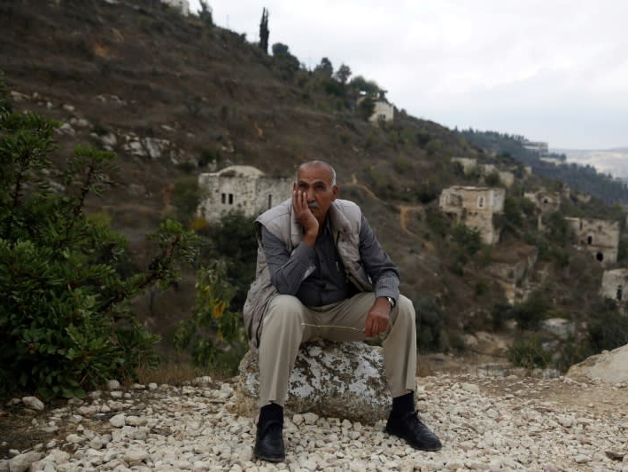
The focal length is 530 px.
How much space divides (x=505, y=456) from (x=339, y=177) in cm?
3127

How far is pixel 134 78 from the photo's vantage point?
3218cm

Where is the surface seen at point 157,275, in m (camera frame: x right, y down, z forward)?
(-1.14, 0.29, 3.87)

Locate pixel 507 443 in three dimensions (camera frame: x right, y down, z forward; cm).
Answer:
(113, 121, 308)

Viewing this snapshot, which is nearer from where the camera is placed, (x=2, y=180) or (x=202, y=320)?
(x=2, y=180)

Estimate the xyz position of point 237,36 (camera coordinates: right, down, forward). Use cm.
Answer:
(-719, -1878, 4993)

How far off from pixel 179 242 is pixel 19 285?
1095 millimetres

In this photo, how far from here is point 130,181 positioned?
74.2 ft

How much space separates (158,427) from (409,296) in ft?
59.8

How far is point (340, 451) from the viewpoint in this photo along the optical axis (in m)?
2.80

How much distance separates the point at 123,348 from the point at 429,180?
38.6 meters

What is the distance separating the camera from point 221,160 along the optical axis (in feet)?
92.5

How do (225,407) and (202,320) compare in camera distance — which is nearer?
(225,407)

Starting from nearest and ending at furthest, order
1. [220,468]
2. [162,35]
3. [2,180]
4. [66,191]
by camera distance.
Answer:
[220,468] < [2,180] < [66,191] < [162,35]

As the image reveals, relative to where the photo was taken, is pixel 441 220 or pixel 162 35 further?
pixel 162 35

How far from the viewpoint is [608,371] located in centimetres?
481

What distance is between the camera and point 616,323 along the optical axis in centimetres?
1129

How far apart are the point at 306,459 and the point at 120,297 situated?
1926 mm

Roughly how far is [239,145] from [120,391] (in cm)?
2820

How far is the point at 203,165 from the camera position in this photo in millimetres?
27188

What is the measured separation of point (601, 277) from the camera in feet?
106

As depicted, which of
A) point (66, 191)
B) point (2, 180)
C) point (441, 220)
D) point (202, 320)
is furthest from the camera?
point (441, 220)

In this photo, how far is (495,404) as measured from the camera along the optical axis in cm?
391
